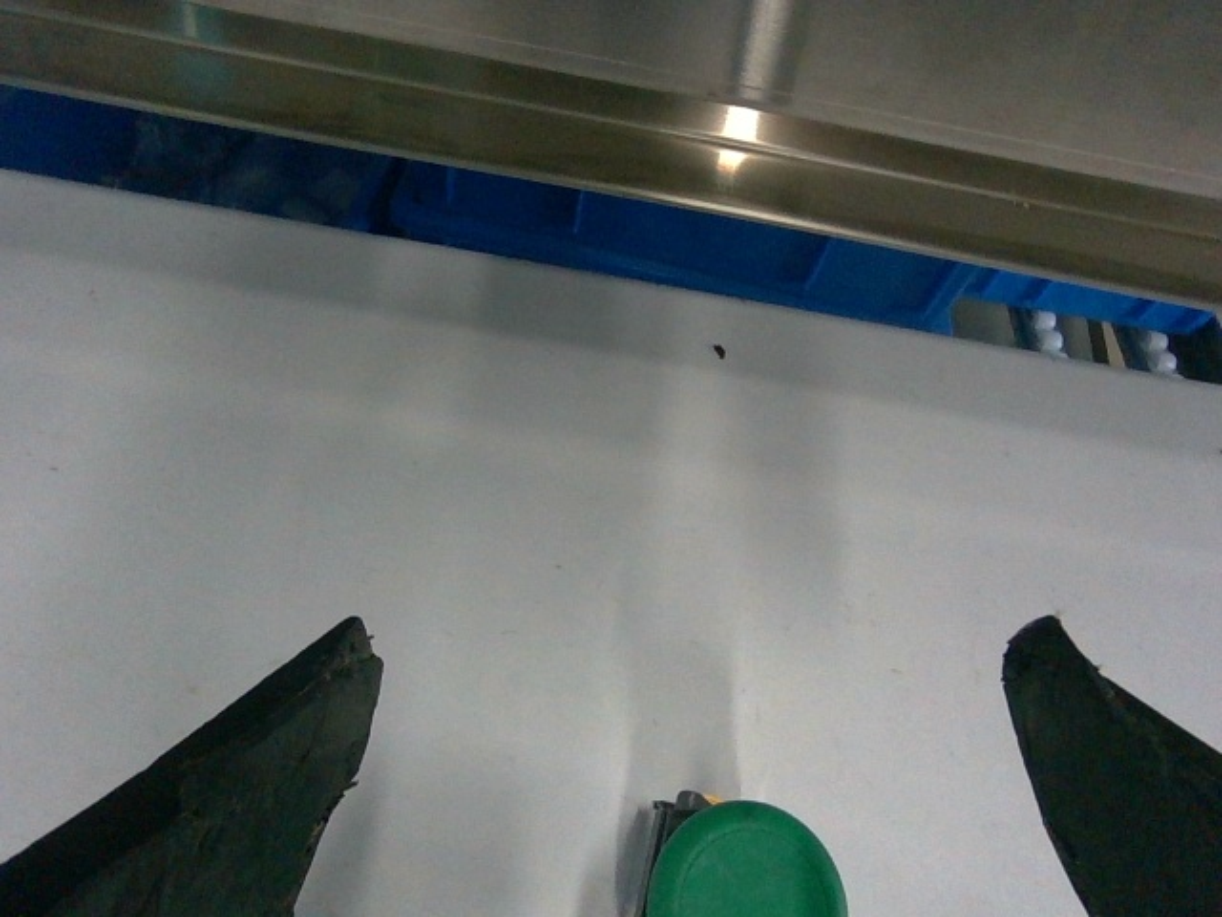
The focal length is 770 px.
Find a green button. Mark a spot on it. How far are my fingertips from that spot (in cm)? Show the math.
Where the fingertips would meet: pixel (690, 643), depth ≈ 10.1 cm
Green button: pixel (745, 862), depth ≈ 13.9 cm
Ahead = object depth − fingertip depth = 13.9 − 10.1 = 3.8 cm
Right of the fingertips ≈ 1.4 cm
Down from the fingertips ≈ 4.9 cm
Distance = √(ahead² + right² + down²) = √(3.8² + 1.4² + 4.9²) = 6.4 cm
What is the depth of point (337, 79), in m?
0.202
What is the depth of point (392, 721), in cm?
21.6
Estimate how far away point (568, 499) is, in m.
0.251
